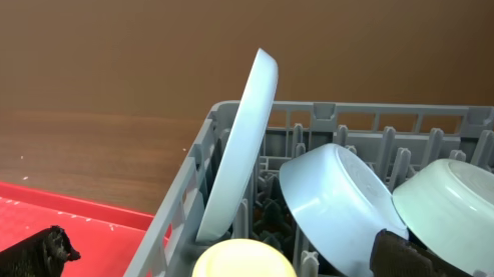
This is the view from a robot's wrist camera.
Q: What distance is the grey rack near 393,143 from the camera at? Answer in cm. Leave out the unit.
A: 41.8
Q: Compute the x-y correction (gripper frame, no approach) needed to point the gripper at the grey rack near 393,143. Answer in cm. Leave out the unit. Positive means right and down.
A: +22.5, +12.2
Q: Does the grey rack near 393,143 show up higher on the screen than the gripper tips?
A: yes
